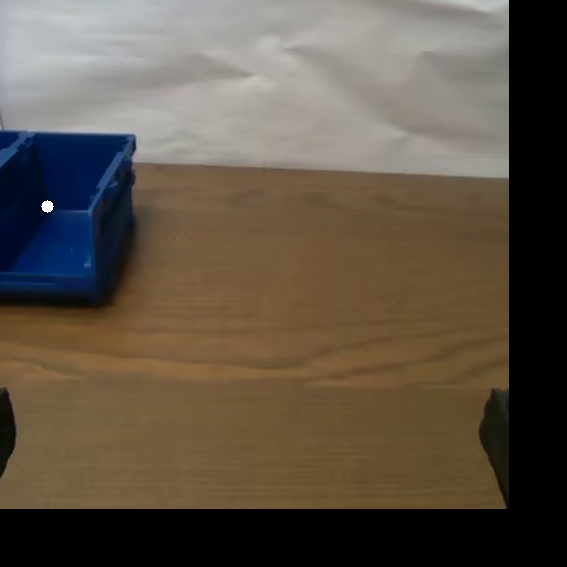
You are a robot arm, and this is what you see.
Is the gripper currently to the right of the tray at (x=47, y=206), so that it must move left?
yes
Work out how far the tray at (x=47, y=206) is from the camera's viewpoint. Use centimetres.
roughly 44.8 centimeters
